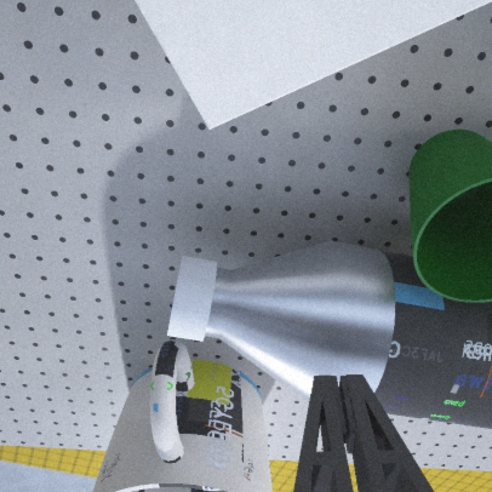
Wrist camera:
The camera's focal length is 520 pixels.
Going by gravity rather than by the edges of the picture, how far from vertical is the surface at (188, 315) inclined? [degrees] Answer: 71
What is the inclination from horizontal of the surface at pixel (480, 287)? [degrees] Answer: 81
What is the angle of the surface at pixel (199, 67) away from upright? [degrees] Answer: 90
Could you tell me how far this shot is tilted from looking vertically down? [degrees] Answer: 38
